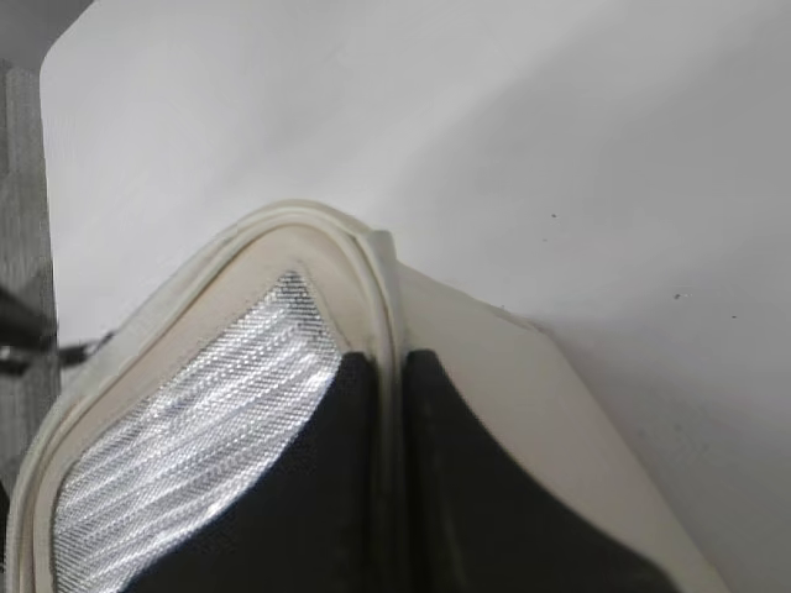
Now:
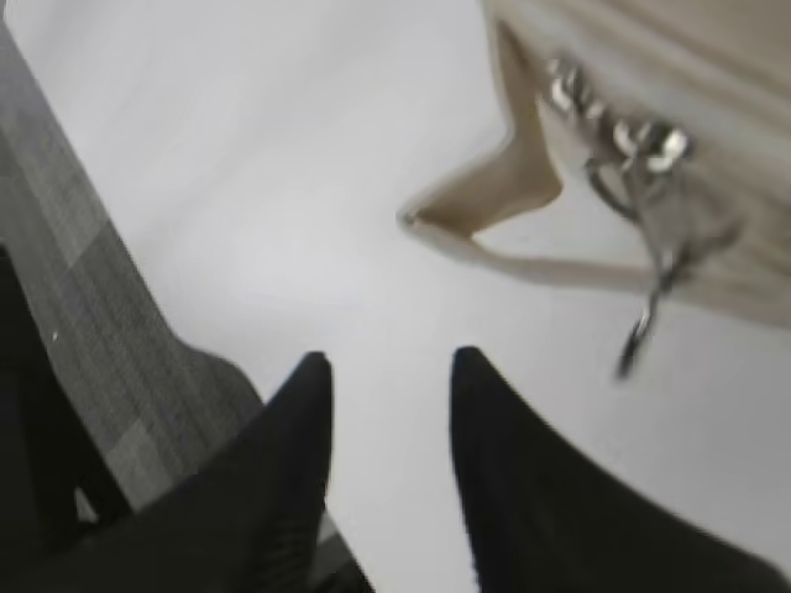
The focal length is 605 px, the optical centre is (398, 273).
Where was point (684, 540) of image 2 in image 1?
on the gripper
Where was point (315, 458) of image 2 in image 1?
on the gripper
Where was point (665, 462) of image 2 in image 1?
out of view
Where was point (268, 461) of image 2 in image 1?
on the gripper
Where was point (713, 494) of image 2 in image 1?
out of view
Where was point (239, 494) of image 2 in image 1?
on the gripper
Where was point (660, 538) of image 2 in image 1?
on the gripper
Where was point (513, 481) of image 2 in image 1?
on the gripper
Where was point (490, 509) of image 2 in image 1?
on the gripper
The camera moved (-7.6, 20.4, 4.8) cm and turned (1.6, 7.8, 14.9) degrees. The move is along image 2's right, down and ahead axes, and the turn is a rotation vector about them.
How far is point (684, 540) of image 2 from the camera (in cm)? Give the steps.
Same point in image 1: it moves with the camera, so can't triangulate
Estimated depth ≈ 6.2 cm
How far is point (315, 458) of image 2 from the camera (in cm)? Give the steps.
Same point in image 1: it moves with the camera, so can't triangulate
Estimated depth ≈ 10.1 cm
